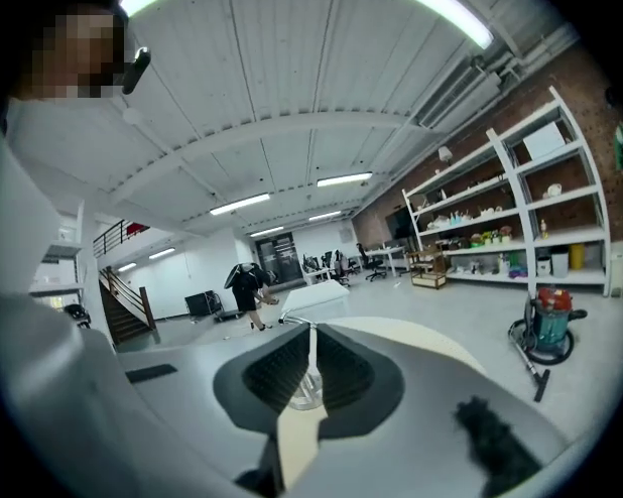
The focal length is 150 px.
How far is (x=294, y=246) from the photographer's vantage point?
204.56 inches

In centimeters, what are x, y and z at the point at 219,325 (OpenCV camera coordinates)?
(-252.0, 207.3, 353.8)

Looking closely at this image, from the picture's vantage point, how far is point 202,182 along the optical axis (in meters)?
2.199

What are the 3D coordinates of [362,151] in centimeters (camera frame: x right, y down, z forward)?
(102.9, -198.2, 270.0)

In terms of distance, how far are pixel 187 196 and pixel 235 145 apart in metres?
1.633

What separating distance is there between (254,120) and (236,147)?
526mm

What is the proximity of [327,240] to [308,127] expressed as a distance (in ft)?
13.482

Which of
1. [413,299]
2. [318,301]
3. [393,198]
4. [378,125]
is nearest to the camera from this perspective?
[318,301]

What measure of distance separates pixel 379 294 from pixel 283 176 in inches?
128.31

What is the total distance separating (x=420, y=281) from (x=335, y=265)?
7.663 feet

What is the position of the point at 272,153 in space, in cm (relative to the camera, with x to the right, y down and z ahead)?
(-64.1, -156.8, 223.0)

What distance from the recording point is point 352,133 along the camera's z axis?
212.8 cm

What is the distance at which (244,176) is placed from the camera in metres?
2.642

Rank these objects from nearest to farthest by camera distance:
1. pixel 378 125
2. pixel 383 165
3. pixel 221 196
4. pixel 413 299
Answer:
pixel 378 125 → pixel 413 299 → pixel 221 196 → pixel 383 165

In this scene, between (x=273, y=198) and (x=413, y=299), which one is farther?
(x=273, y=198)

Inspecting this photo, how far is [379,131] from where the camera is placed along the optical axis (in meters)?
2.146

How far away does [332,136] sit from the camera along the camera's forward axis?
212.7 cm

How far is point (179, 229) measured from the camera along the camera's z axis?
326.5 cm

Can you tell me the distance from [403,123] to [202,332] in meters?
6.128

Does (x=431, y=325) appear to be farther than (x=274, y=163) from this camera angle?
No

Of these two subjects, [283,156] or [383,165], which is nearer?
[283,156]

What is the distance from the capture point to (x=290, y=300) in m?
1.524

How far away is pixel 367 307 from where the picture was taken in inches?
102.52
